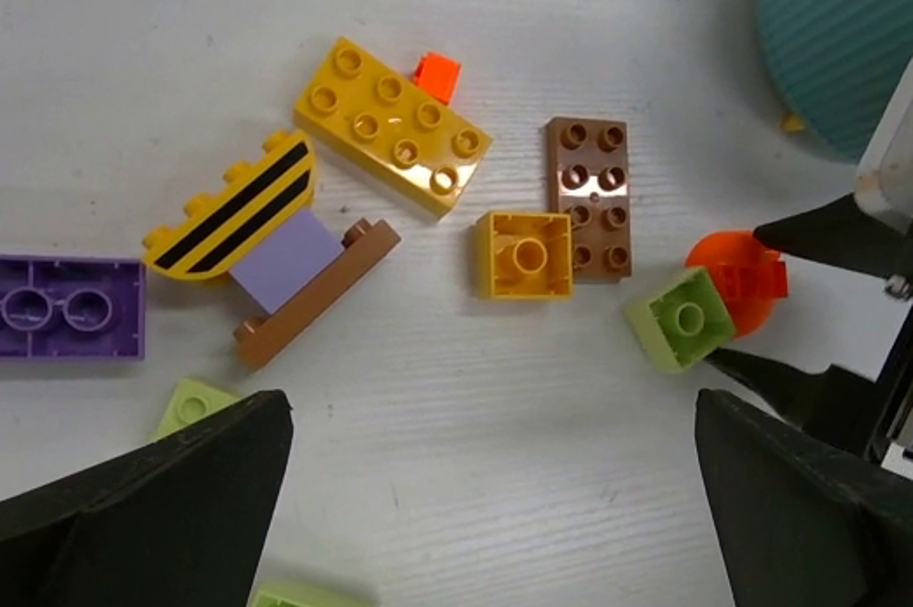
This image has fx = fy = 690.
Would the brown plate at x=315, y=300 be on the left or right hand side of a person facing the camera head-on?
right
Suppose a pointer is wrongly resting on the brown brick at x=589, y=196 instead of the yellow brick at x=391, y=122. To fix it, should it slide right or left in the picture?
left
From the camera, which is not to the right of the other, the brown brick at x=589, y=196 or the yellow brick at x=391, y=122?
the yellow brick
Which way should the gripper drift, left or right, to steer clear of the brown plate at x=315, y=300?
right
